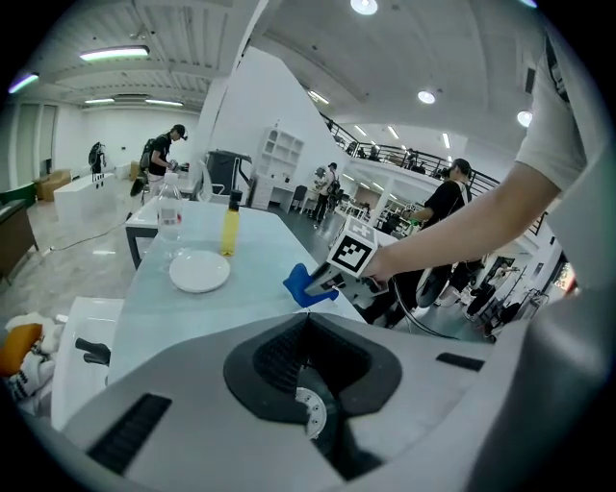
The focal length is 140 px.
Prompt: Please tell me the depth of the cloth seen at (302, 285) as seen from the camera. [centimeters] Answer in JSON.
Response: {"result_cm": 34.5}

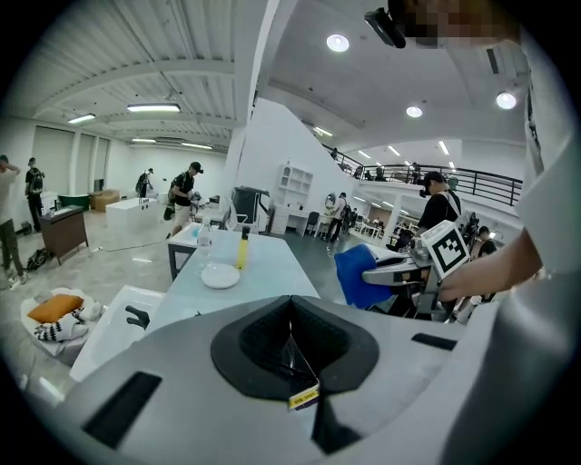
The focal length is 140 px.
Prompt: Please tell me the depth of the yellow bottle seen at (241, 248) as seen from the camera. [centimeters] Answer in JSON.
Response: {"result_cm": 58.1}

